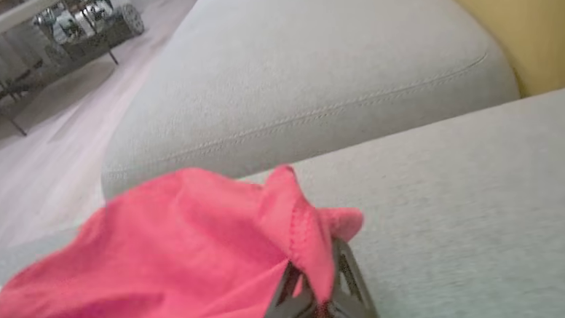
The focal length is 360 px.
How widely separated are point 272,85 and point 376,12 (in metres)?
0.193

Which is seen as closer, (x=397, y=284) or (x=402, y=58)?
(x=397, y=284)

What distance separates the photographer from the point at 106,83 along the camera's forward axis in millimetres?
2134

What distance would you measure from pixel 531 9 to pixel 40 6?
2.182m

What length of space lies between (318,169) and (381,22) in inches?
12.33

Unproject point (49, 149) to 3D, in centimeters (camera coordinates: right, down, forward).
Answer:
(-100.4, -3.4, 166.0)

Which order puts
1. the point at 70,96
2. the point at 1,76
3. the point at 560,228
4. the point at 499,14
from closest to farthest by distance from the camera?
1. the point at 560,228
2. the point at 499,14
3. the point at 70,96
4. the point at 1,76

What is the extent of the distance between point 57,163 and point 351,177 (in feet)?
5.143

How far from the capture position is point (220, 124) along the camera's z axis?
0.451m

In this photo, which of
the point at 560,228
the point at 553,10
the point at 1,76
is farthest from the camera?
the point at 1,76

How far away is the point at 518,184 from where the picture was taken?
17.9 cm

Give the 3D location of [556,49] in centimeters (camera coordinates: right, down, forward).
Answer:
(29.2, -11.8, 37.5)

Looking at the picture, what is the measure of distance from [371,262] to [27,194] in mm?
1557

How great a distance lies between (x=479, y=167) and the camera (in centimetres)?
20.2

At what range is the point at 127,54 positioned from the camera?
8.255 ft

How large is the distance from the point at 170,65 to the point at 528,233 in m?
0.604

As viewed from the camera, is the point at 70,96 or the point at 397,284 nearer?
the point at 397,284

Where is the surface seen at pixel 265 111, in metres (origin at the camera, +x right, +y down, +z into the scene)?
(-0.019, -0.054, 0.437)

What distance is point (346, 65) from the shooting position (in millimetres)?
436

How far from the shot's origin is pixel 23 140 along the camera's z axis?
188.1 centimetres

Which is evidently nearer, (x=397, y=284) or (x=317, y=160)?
(x=397, y=284)

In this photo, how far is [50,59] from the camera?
8.800 ft

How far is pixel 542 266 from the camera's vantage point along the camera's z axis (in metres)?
0.137
